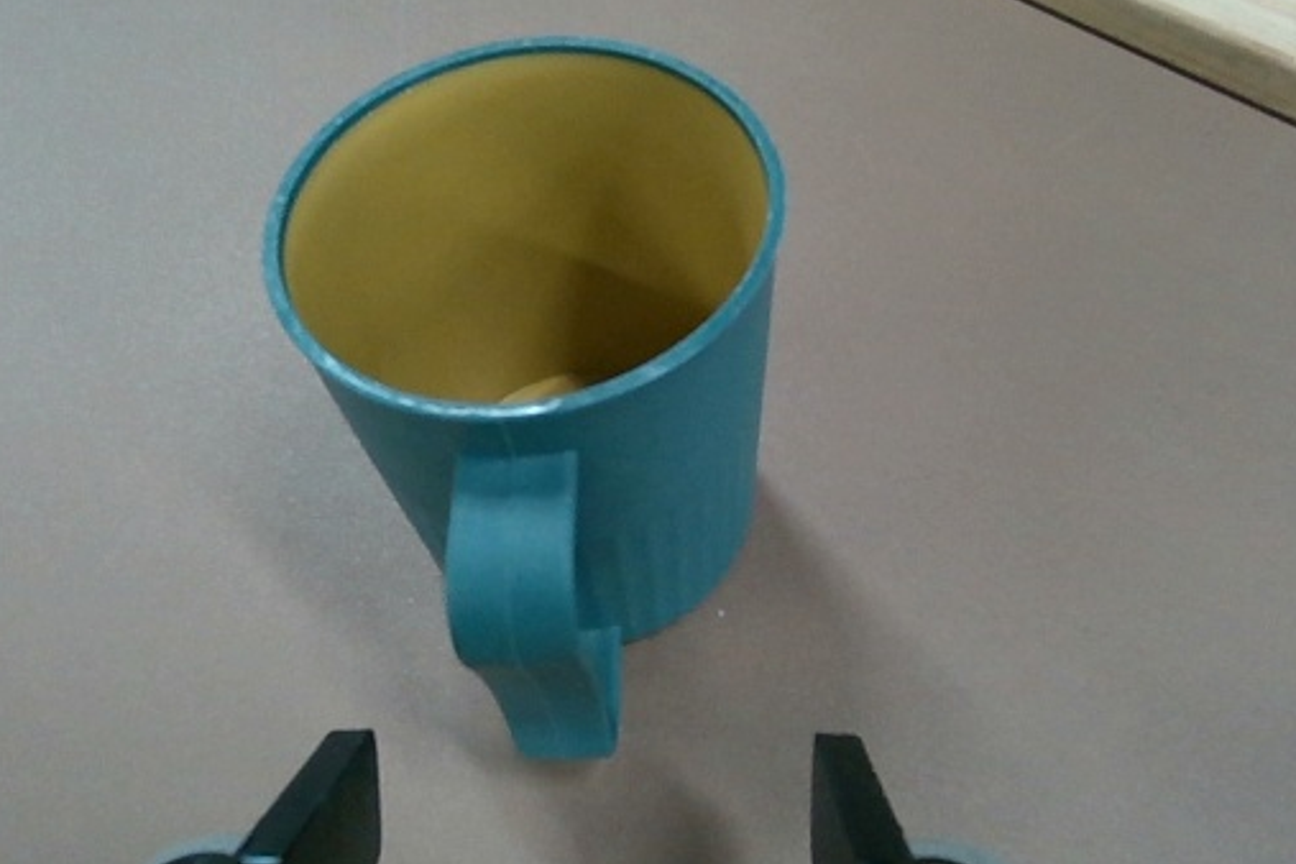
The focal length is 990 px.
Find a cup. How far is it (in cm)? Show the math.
Position in the image: (525, 244)
Endpoints: (436, 62), (714, 585)
Apparent size = √((714 - 436)² + (585 - 62)²) = 592 px
Actual size ≈ 11.6 cm
Depth = focal length · actual size / apparent size = 990 · 11.6 / 592 = 19.4 cm
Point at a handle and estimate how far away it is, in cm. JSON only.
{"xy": [548, 668], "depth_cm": 14.4}
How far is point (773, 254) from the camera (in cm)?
14.6
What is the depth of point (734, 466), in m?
0.179
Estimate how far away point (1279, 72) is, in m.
0.291
